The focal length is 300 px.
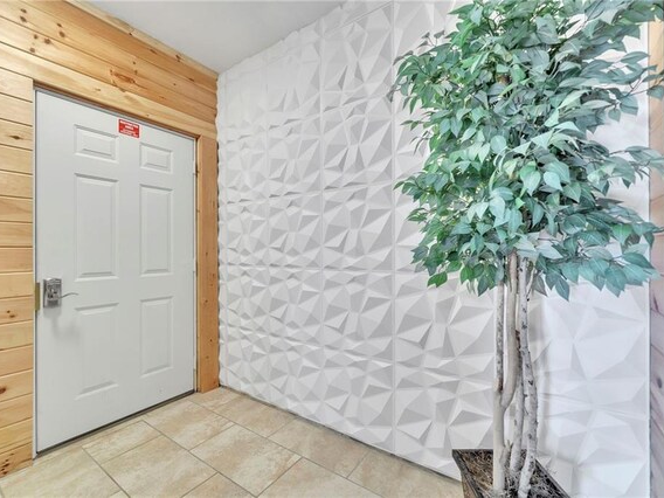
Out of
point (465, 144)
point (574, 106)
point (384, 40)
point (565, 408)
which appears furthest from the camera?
point (384, 40)

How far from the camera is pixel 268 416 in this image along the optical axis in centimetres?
223

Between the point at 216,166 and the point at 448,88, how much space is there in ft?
7.54

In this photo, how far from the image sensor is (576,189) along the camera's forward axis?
2.45 ft

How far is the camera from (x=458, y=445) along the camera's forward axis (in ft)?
5.08

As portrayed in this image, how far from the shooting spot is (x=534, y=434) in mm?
1001

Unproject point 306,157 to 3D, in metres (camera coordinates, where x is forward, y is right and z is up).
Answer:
(2.12, -0.17, 0.64)

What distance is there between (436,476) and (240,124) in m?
2.78

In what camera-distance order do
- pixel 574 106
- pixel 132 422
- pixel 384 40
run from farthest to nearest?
pixel 132 422 > pixel 384 40 > pixel 574 106

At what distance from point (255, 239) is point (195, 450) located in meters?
1.43

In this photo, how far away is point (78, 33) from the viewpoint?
6.58 feet

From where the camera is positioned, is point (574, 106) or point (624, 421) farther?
point (624, 421)

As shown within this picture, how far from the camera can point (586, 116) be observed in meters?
0.85

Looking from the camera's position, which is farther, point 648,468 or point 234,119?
point 234,119

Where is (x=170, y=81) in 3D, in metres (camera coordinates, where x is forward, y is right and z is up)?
(2.46, -1.28, 1.33)

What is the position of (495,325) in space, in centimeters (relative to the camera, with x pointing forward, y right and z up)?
(147, 80, -38)

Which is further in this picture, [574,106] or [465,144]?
[465,144]

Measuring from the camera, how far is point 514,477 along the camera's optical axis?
108cm

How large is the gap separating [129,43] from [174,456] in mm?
2762

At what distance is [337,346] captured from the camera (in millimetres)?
1969

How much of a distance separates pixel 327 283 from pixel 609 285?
1.45 metres

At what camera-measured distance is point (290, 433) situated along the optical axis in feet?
6.63

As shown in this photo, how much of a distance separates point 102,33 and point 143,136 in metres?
0.66
